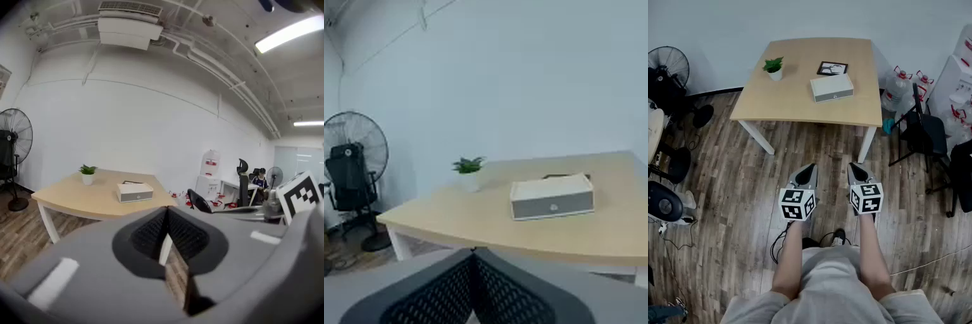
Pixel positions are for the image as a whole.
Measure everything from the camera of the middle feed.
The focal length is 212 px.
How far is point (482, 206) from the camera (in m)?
0.791
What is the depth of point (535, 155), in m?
1.459
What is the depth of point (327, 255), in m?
1.911
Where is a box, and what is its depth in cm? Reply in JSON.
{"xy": [549, 197], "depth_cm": 58.8}
